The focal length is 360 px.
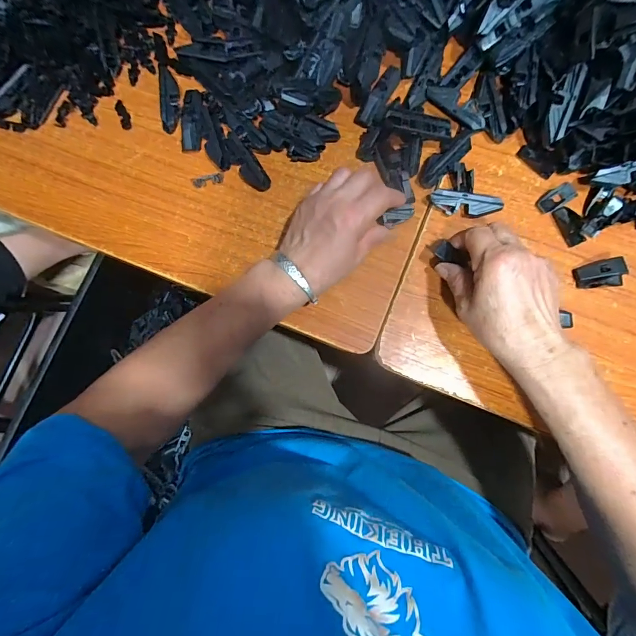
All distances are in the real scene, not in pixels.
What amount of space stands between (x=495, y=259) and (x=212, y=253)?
0.912 feet

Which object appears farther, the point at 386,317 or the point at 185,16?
the point at 185,16

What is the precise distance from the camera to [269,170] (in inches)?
15.93

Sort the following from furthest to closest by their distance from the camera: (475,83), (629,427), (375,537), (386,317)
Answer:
(475,83) → (386,317) → (629,427) → (375,537)

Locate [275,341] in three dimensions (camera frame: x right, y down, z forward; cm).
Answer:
(-5.8, 3.2, 49.5)

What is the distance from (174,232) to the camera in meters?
0.40

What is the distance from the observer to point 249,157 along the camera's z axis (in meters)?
0.38

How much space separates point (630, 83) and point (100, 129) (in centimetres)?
55.6

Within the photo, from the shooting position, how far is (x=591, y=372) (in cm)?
27.0

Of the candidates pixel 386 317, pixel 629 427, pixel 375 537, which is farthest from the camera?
pixel 386 317

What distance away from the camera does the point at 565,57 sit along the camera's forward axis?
0.34 metres

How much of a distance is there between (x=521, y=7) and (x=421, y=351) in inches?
14.54

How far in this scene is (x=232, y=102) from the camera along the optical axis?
395mm

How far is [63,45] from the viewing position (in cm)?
42.4

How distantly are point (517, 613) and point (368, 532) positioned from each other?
88 mm

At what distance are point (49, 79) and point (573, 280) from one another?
2.047 ft

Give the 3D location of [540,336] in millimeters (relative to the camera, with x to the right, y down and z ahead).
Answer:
(170, 14, 276)

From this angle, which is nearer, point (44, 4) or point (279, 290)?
point (279, 290)

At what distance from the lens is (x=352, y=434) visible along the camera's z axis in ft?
1.47

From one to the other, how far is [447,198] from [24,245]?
2.335 ft

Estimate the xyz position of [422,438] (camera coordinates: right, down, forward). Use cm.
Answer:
(13.4, 15.4, 46.5)

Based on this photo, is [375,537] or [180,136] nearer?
[375,537]

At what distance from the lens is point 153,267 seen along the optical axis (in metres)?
0.40
